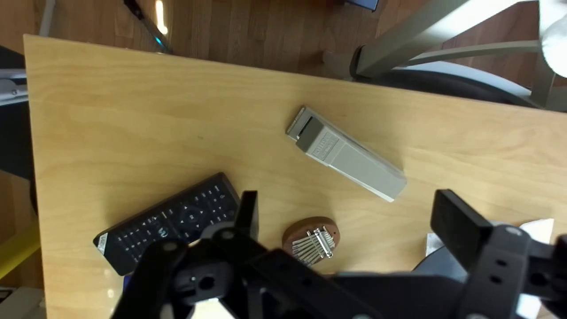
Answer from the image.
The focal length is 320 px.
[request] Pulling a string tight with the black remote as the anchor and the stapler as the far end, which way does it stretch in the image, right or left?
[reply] right
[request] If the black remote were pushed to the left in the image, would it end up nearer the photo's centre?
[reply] no
